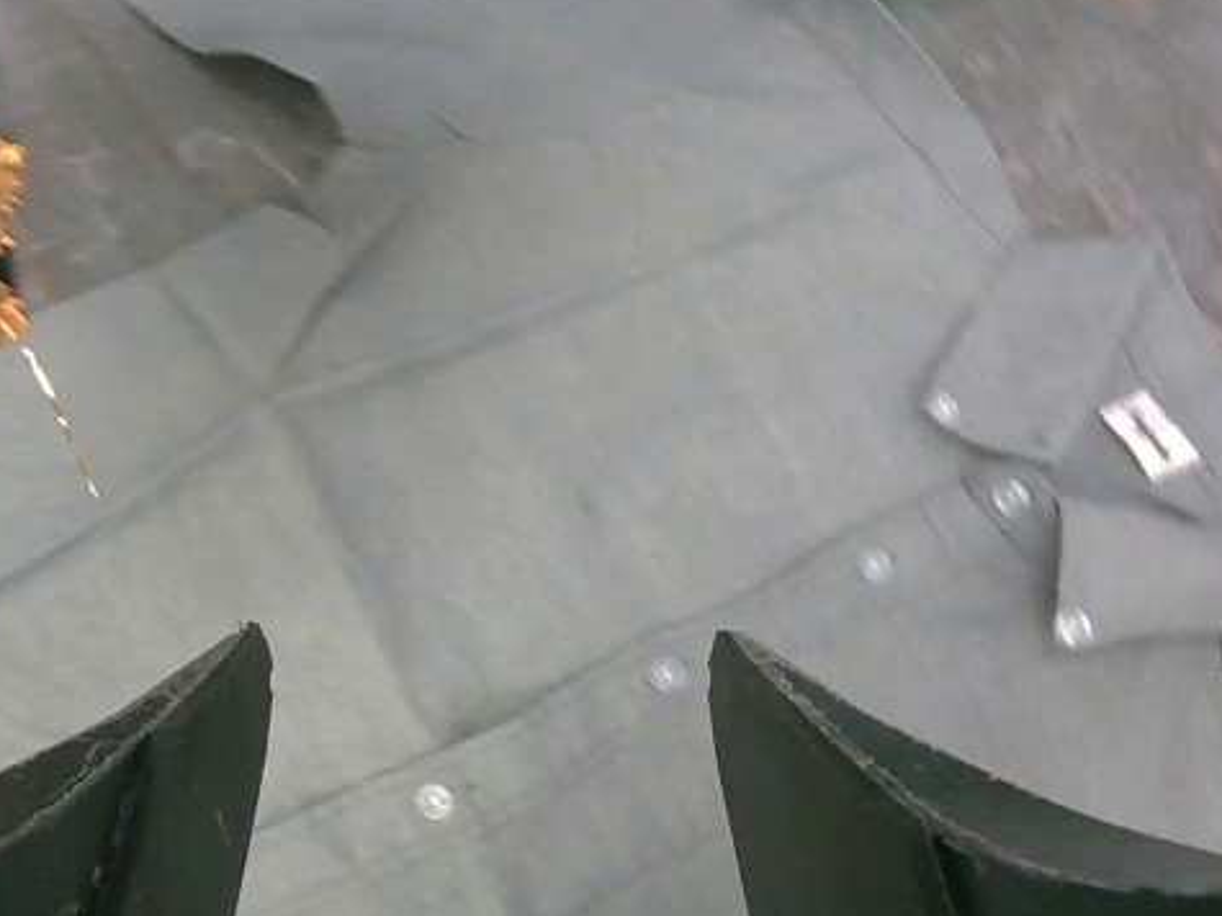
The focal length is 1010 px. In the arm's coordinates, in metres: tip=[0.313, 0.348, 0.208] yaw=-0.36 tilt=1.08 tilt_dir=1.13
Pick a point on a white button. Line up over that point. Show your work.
White button: pixel (436, 801)
Spot straight below the gripper: (410, 700)
Gap right in the picture ≈ 0.009 m
Gap up in the picture ≈ -0.032 m
Picture right, in the arm's axes = (cos(yaw), sin(yaw)) = (cos(-0.36), sin(-0.36)) = (0.936, -0.352)
Picture up, in the arm's axes = (-sin(yaw), cos(yaw)) = (0.352, 0.936)
Move = gap right × picture right + gap up × picture up = 0.009 × (0.936, -0.352) + (-0.032) × (0.352, 0.936) = (-0.003, -0.033) m
Goal = tip + move = (0.313, 0.348) + (-0.003, -0.033) = (0.310, 0.315) m
Distance to move = √((-0.003)² + (-0.033)²) = 0.033 m
Lined up to begin with (within 0.02 m)? 0.033 ≥ 0.02, so no
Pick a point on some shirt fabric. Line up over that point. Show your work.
Shirt fabric: pixel (665, 330)
Spot straight below the gripper: (410, 700)
Gap right in the picture ≈ 0.091 m
Gap up in the picture ≈ 0.131 m
Picture right, in the arm's axes = (cos(yaw), sin(yaw)) = (cos(-0.36), sin(-0.36)) = (0.936, -0.352)
Picture up, in the arm's axes = (-sin(yaw), cos(yaw)) = (0.352, 0.936)
Move = gap right × picture right + gap up × picture up = 0.091 × (0.936, -0.352) + 0.131 × (0.352, 0.936) = (0.131, 0.091) m
Goal = tip + move = (0.313, 0.348) + (0.131, 0.091) = (0.444, 0.439) m
Distance to move = √(0.131² + 0.091²) = 0.160 m
Lined up to begin with (within 0.02 m)? 0.160 ≥ 0.02, so no
